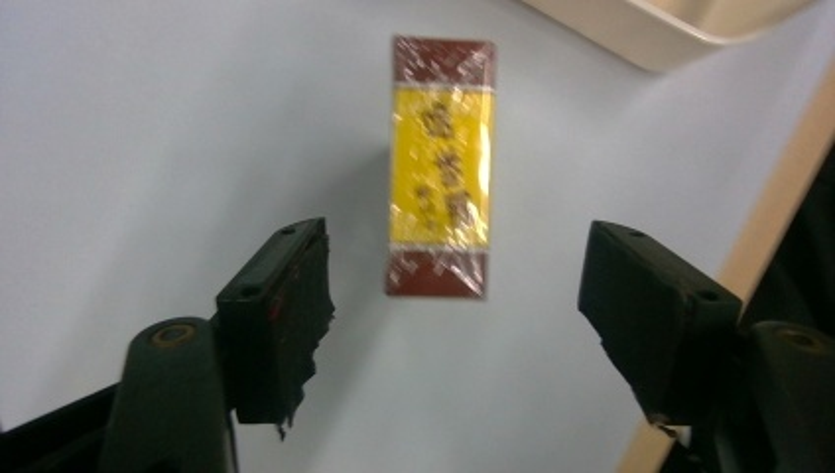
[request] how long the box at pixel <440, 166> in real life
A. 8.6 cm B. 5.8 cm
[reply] B
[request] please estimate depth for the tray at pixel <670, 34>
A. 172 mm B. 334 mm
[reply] A
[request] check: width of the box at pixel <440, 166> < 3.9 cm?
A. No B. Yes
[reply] B
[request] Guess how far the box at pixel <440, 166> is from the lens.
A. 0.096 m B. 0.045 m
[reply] A
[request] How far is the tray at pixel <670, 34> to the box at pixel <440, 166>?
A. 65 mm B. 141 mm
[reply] B
